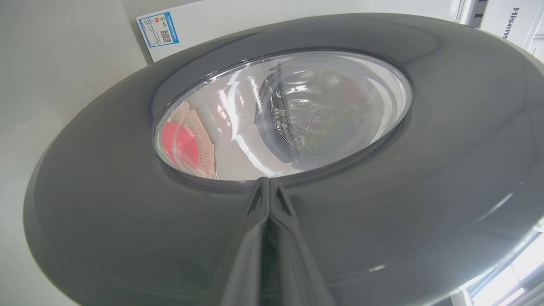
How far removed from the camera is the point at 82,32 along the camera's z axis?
1.372 ft

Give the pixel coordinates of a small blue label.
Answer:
(158, 28)

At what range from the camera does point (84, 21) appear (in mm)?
419

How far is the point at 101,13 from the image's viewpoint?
1.371 ft

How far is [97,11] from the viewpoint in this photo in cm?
41.8

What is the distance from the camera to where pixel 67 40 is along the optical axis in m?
0.398
